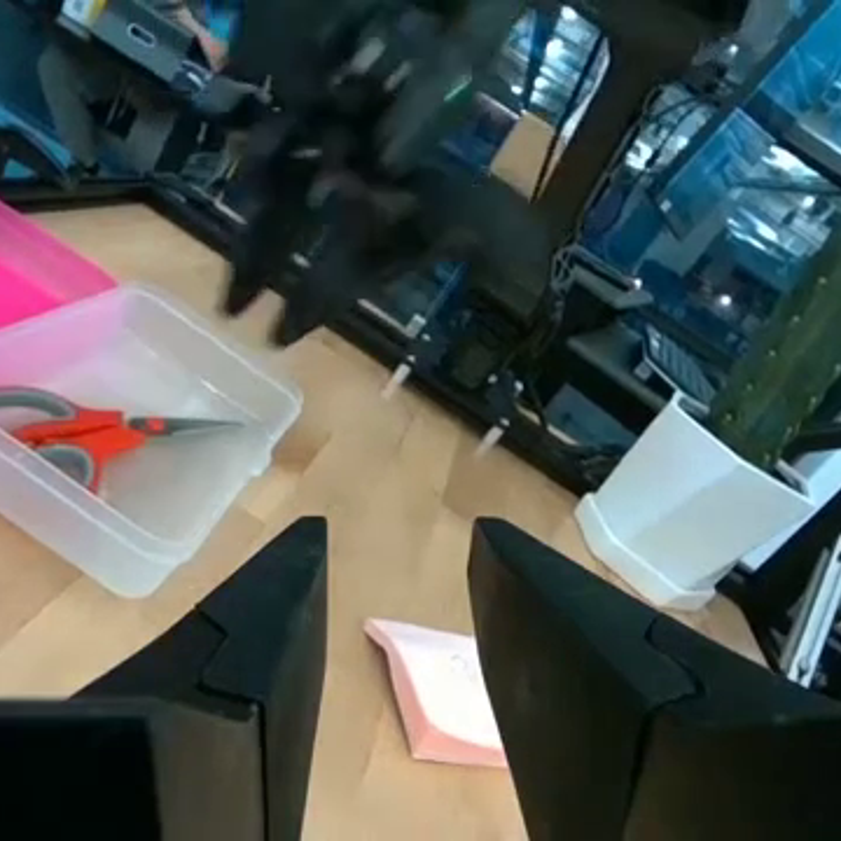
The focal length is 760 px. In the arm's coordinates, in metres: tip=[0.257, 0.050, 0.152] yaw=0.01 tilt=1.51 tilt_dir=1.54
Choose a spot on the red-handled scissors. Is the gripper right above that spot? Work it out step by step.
Red-handled scissors: pixel (80, 438)
Going straight down, the gripper lands: below the picture
Offset right in the picture ≈ -0.062 m
Offset up in the picture ≈ 0.244 m
Picture right, in the arm's axes = (cos(yaw), sin(yaw)) = (cos(0.01), sin(0.01)) = (1.000, 0.010)
Picture up, in the arm's axes = (-sin(yaw), cos(yaw)) = (-0.010, 1.000)
Move = offset right × picture right + offset up × picture up = -0.062 × (1.000, 0.010) + 0.244 × (-0.010, 1.000) = (-0.064, 0.243) m
Goal = tip + move = (0.257, 0.050) + (-0.064, 0.243) = (0.193, 0.293) m
Distance to move = √((-0.064)² + 0.243²) = 0.251 m
Lined up (within 0.02 m)? 0.251 ≥ 0.02, so no
